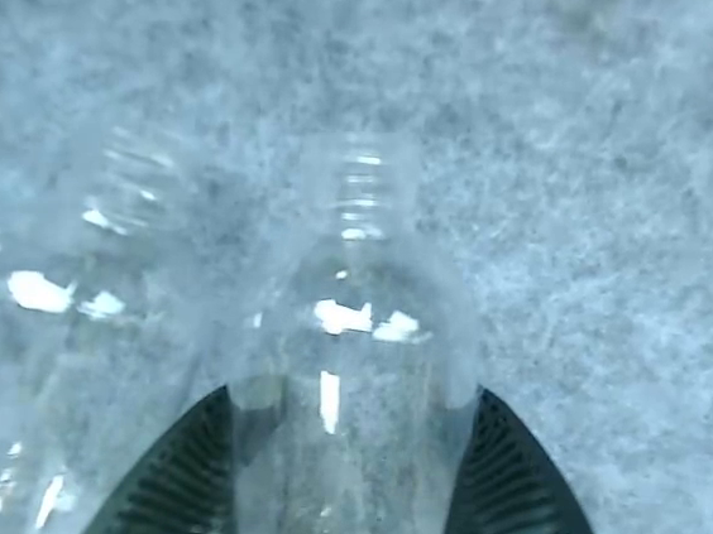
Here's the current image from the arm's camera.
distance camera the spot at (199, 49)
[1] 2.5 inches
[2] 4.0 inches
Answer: [2]
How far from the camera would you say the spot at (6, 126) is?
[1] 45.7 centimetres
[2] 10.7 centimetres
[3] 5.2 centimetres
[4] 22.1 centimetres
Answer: [2]
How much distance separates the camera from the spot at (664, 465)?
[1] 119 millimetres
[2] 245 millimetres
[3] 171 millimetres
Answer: [1]
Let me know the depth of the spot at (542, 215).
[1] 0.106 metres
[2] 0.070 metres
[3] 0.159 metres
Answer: [1]
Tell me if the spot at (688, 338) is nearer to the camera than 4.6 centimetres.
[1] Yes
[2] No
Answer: [2]
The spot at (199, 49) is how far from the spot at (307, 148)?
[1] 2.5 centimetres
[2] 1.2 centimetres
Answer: [1]
